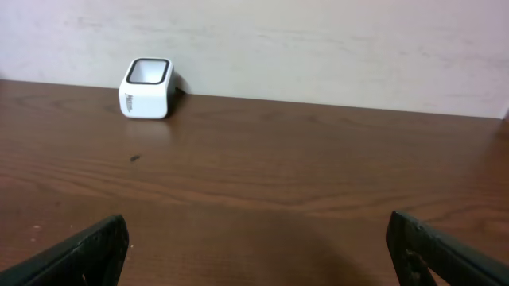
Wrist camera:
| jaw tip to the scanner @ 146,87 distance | 0.440 m. |
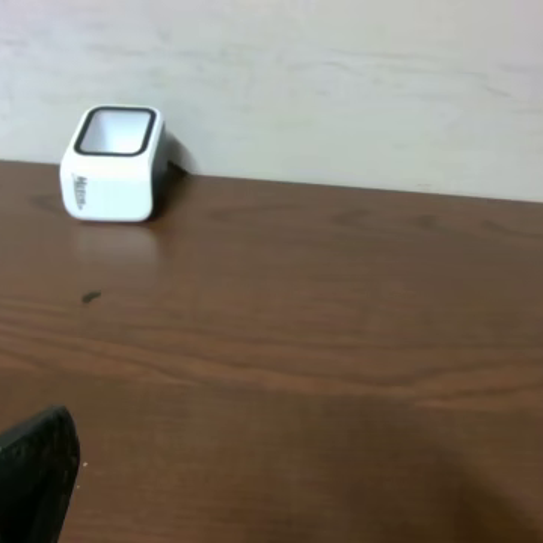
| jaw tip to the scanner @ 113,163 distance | 0.440 m. |
